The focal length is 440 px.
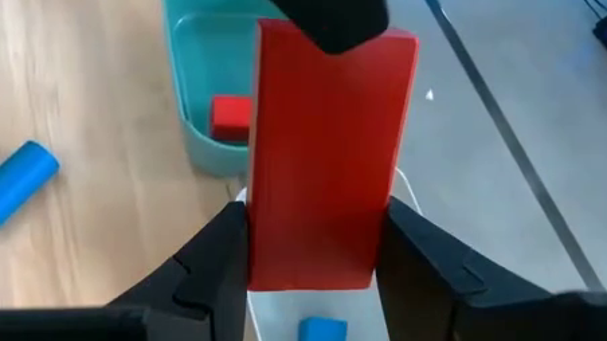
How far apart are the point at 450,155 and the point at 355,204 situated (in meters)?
1.67

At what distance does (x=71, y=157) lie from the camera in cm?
33.3

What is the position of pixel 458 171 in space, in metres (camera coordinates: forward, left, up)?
(1.656, -0.566, 0.000)

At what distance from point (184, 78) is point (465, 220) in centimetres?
137.3

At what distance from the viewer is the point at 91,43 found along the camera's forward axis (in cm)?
37.9

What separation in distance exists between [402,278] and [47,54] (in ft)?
1.27

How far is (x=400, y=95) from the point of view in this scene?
0.09 m

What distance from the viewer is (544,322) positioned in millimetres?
47

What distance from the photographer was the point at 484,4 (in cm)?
218.7

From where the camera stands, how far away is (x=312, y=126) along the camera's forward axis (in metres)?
0.09

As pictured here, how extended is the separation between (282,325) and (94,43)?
0.976 ft

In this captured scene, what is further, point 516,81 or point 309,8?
point 516,81

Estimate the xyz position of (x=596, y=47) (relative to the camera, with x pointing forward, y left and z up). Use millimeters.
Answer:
(2387, -1547, 655)

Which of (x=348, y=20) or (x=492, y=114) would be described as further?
(x=492, y=114)

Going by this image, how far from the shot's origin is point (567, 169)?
1880 mm

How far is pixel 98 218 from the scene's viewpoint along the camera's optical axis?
0.32 metres

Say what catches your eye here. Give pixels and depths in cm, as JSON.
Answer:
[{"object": "teal bin", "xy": [198, 49], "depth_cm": 41.7}, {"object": "red block", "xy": [227, 114], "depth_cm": 36.1}, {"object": "red bar", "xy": [327, 156], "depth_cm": 9.1}]

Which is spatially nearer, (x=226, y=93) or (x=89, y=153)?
(x=89, y=153)
